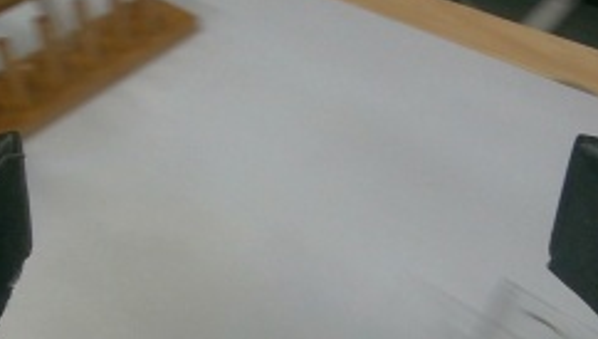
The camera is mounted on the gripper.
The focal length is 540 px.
Which of the two, the point at (142, 134) or the point at (315, 327), is further from the camera?
=> point at (142, 134)
Tell me how far into the scene the point at (562, 43) sits, measured from the camera. (Unit: centimetres) Digits only.
=> 49.9
Which one is farther, camera-wise: the point at (67, 85) or the point at (13, 298)?
=> point at (67, 85)
